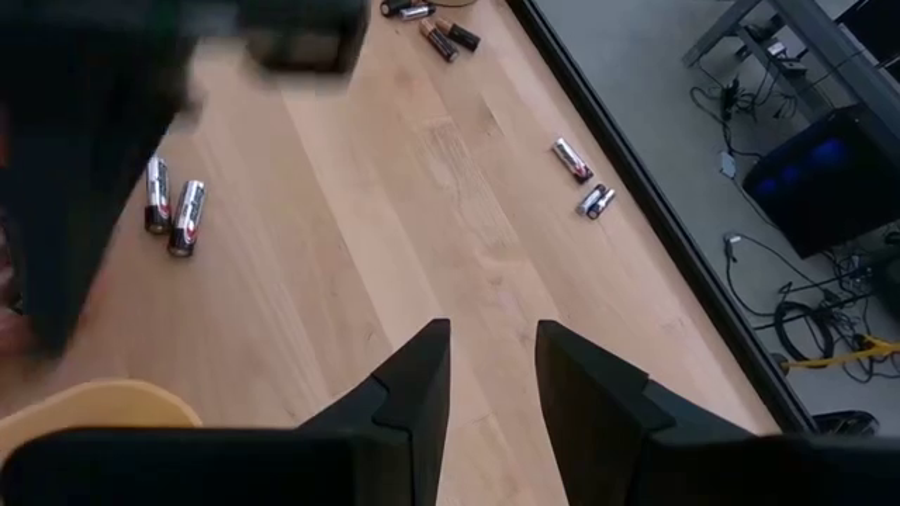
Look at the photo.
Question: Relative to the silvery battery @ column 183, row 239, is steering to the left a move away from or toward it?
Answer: toward

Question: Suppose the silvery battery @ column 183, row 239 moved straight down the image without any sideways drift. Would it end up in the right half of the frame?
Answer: no

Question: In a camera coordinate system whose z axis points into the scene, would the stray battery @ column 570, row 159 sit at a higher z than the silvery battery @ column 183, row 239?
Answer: yes

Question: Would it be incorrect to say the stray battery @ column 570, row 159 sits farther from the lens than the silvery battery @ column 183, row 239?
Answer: no

